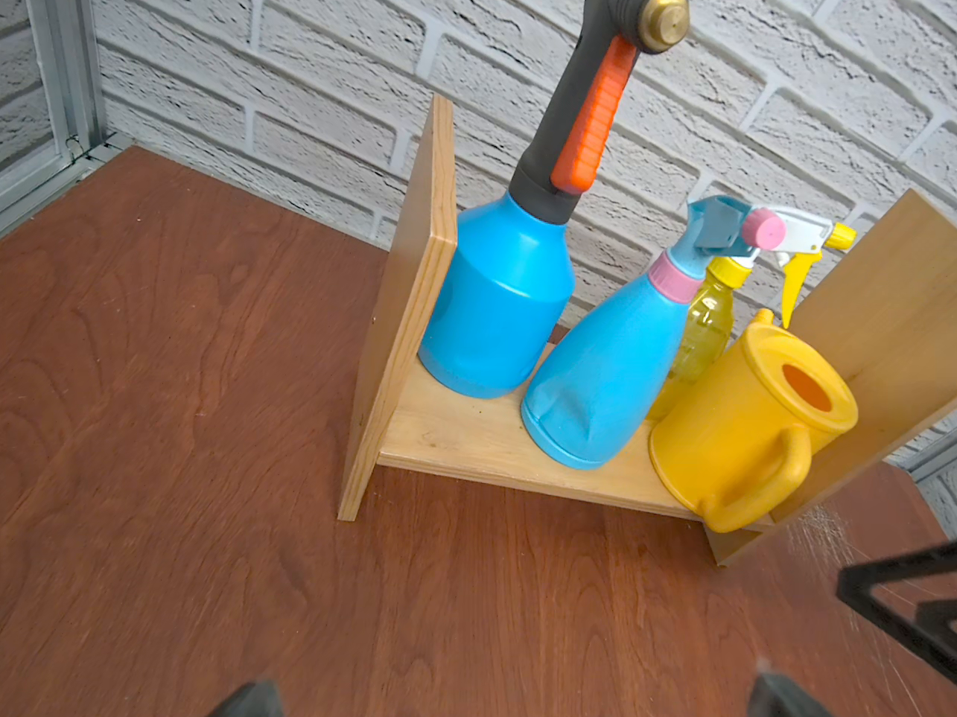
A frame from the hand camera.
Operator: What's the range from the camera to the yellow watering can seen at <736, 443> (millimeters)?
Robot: 354 millimeters
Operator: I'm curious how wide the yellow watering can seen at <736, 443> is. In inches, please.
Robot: 3.7 inches
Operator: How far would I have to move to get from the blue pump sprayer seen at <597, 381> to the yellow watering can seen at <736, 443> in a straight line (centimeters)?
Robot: 11.3 centimeters
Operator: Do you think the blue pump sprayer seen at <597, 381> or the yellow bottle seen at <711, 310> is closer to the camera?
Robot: The blue pump sprayer
